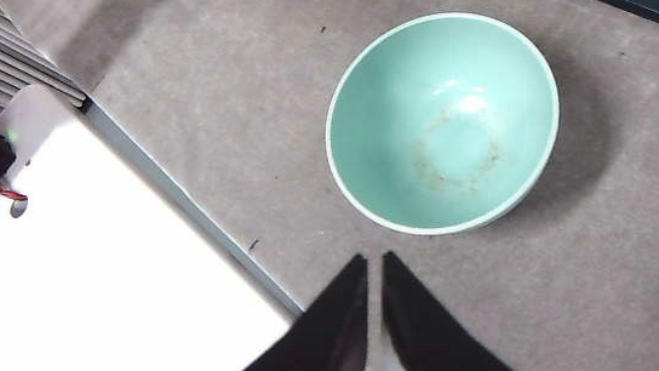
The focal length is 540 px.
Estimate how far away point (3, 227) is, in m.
0.448
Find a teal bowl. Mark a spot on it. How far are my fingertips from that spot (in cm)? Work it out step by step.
Where the fingertips would meet: pixel (376, 271), depth ~ 12.3 cm
Teal bowl: pixel (443, 112), depth ~ 32.9 cm
Ahead = object depth - fingertip depth = 32.9 - 12.3 = 20.6 cm
Right of the fingertips ~ 4.3 cm
Down from the fingertips ~ -4.7 cm
Straight-line distance = sqrt(ahead**2 + right**2 + down**2) = sqrt(20.6**2 + 4.3**2 + (-4.7)**2) = 21.6 cm
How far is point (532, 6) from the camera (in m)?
0.337
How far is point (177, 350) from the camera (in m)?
0.346
